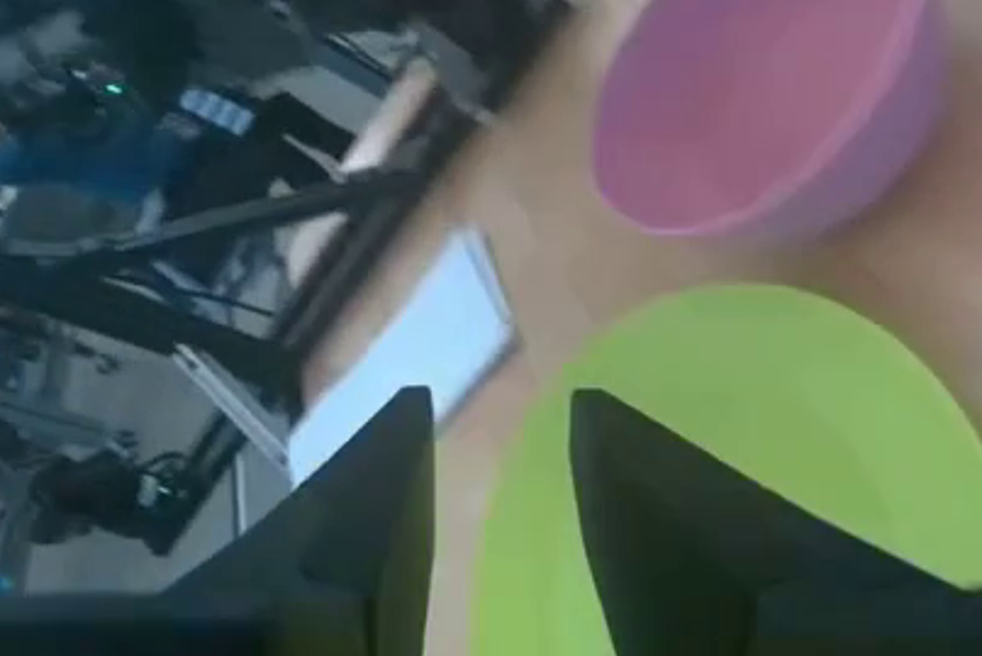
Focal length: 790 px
Give the end-effector-frame move to the plate @ (763, 445), all three parts. (in cm) right: 12.0 cm, down: 11.3 cm and forward: 17.9 cm
